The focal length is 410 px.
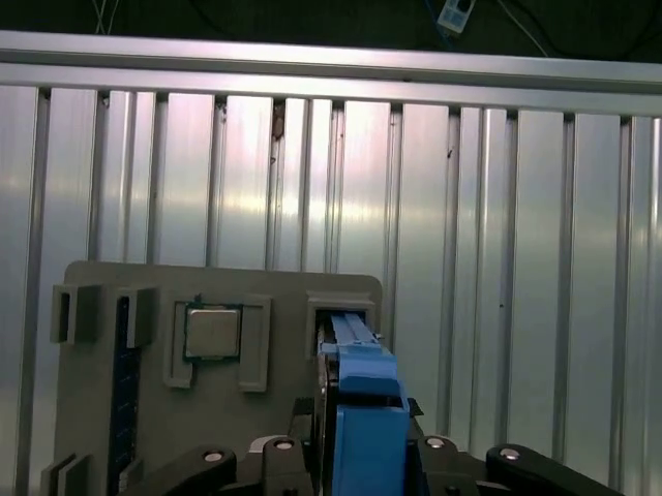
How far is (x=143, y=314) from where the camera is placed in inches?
9.93

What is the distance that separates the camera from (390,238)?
0.917 feet

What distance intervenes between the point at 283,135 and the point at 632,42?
52.99 inches

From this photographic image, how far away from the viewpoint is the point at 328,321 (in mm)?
224

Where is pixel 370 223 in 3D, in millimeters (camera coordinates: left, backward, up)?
(-29, -278, 20)

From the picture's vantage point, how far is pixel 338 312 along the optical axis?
228 mm

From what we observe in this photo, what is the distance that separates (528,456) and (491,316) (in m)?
0.18

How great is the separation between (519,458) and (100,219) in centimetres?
27.8

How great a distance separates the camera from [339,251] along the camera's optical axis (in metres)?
0.28

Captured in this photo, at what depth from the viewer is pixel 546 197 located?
0.920 feet

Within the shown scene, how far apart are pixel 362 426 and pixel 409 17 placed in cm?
125.4

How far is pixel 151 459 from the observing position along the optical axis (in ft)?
0.86

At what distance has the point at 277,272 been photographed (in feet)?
0.88

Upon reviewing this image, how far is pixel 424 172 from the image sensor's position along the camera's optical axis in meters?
0.28

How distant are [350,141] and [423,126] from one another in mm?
51

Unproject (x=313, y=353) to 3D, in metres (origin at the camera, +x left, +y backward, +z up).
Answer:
(0.008, -0.232, -0.057)

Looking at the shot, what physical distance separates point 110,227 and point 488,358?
271mm

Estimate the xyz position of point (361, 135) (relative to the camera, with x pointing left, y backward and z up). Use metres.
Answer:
(-0.022, -0.280, 0.080)
